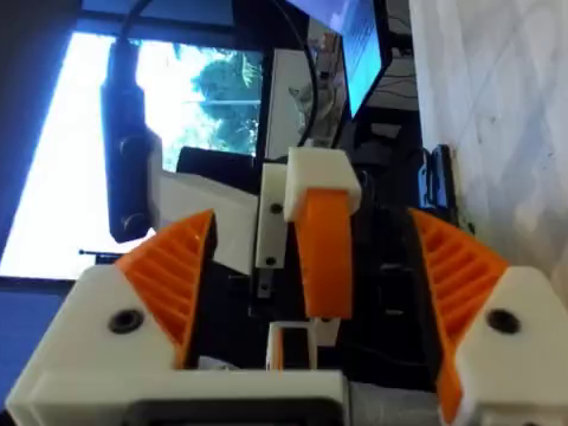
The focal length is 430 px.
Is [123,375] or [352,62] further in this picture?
[352,62]

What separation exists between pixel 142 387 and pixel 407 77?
7.625 feet

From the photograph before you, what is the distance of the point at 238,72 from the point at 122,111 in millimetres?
2805

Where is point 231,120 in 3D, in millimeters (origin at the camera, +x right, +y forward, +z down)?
(-341, 2850, -610)

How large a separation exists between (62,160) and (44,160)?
0.306 feet

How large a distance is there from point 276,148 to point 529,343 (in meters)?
2.287

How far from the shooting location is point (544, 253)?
0.941 feet

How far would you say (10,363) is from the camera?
210.9 centimetres

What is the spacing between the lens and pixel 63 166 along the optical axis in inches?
100.31

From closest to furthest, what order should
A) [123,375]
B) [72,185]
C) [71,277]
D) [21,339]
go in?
[123,375], [21,339], [71,277], [72,185]

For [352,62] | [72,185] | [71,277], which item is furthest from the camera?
[72,185]

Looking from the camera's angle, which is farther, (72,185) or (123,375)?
(72,185)

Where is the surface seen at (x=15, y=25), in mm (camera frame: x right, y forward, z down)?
(-1654, 2760, -1164)

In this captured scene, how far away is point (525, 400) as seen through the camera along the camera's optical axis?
96 mm

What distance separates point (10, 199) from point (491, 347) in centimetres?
277.9

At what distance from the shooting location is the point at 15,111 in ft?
8.490

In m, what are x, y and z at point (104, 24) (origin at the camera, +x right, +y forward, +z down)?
(-1.169, 2.885, -1.239)

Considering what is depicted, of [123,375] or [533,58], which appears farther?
[533,58]

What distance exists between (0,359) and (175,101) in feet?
5.637

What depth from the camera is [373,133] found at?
2.061 metres

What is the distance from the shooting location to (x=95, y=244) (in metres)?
2.421

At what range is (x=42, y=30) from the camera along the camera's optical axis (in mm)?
2779

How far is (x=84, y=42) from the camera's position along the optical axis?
2829 millimetres
